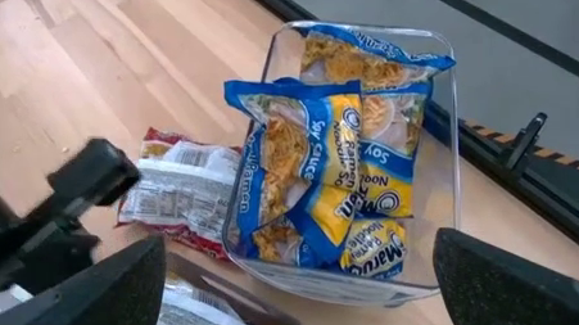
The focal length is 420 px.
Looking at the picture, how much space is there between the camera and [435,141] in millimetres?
349

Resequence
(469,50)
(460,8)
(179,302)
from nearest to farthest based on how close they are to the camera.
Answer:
(179,302)
(469,50)
(460,8)

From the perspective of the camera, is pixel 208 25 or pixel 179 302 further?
pixel 208 25

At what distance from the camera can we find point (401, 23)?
183.3 cm

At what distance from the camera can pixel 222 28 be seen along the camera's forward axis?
1.776 ft

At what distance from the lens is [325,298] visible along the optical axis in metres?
0.30

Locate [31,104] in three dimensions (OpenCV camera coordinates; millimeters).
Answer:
(-309, -70, 481)

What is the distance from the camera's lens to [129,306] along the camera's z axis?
0.264 feet

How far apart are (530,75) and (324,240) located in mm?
1648

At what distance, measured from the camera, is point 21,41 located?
21.32 inches

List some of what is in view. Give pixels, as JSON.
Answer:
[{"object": "clear tub", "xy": [435, 70]}]

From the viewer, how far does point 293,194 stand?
0.972 ft

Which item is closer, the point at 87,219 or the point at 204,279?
the point at 204,279

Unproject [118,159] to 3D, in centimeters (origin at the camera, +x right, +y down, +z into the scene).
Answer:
(-8.0, -0.1, 19.1)

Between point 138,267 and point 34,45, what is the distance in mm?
576

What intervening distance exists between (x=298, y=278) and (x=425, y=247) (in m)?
0.14

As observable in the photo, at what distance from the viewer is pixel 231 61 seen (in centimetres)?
50.9

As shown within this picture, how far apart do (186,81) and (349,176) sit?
10.83 inches
